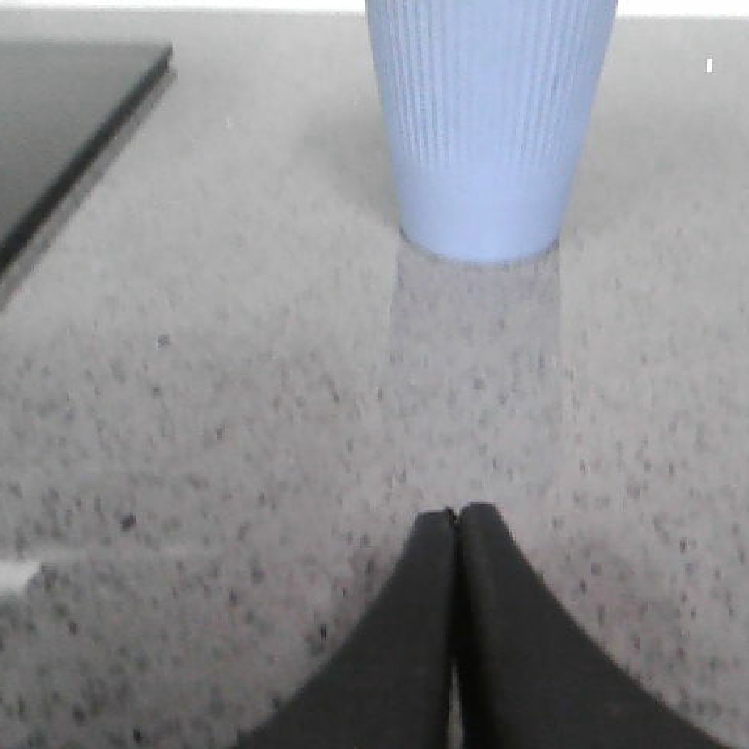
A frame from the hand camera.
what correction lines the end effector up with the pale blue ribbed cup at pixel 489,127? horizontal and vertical Move the gripper 0.9 cm to the right and 5.6 cm up.
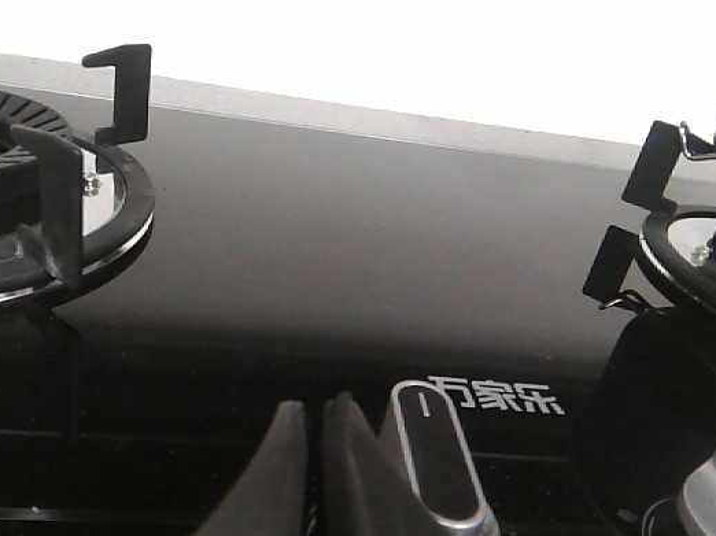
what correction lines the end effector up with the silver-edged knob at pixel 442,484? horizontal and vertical Move the gripper 2.7 cm to the right and 2.6 cm down.
